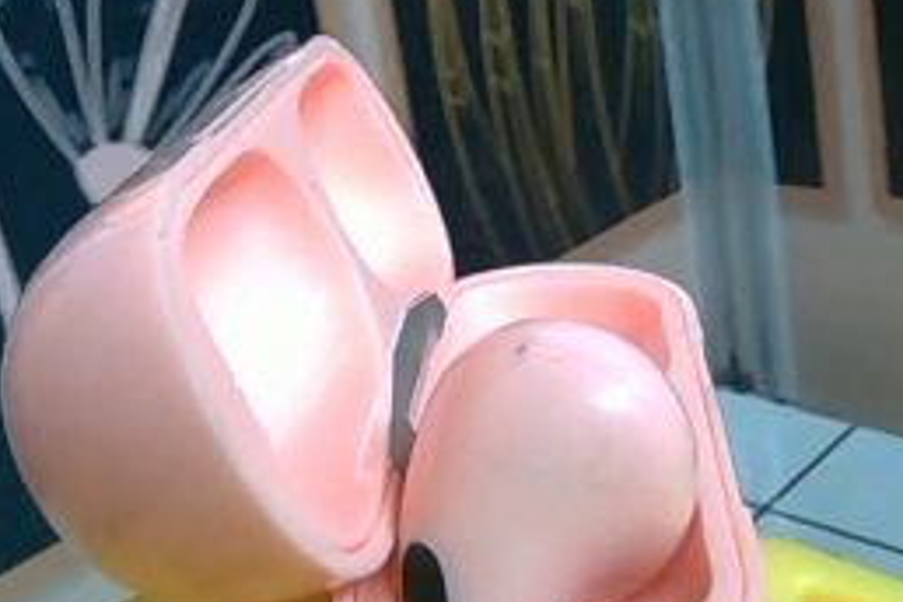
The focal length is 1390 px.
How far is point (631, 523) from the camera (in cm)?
6.7
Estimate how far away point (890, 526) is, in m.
0.68
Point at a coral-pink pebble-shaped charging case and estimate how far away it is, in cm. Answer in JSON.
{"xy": [204, 337], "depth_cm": 6.0}
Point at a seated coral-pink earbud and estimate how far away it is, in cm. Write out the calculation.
Location: (554, 467)
Edges: (404, 491), (694, 491)
Span in pixels = 694 - 404 = 290 px
Physical span: about 1.4 cm
Depth = focal length * physical span / span in pixels = 1390 * 1.4 / 290 = 6.7 cm
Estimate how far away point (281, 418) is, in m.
0.07
